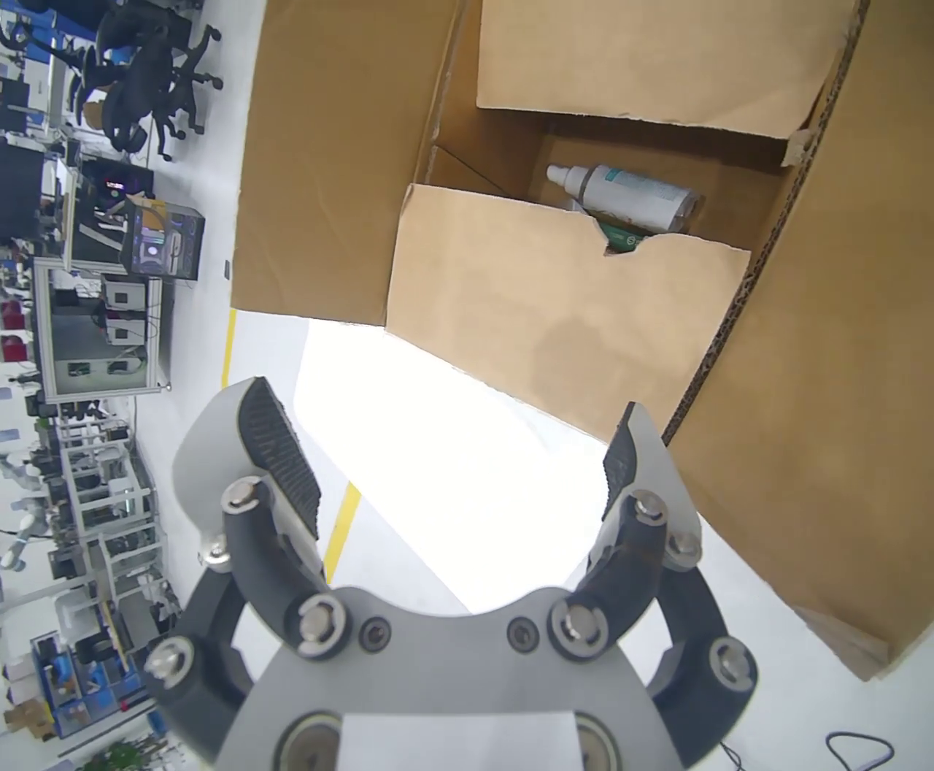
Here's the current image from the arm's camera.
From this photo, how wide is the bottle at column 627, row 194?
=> 39 mm.
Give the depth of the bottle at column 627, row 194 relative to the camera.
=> 299 mm.
